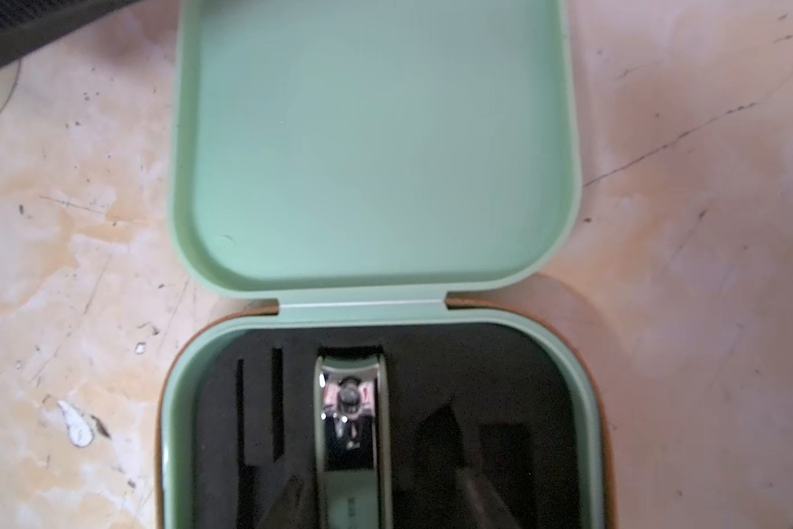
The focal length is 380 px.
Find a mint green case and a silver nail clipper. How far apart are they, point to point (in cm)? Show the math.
Mint green case: at (379, 173), depth ≈ 11.1 cm
Silver nail clipper: at (349, 381), depth ≈ 10.1 cm
Gap across the image ≈ 5.5 cm
Depth gap = 11.1 − 10.1 = 1.0 cm
Straight-line distance = √(gap across the image² + depth gap²) = √(5.5² + 1.0²) = 5.6 cm
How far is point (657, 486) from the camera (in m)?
0.10
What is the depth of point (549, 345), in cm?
10.0
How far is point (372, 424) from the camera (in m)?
0.10
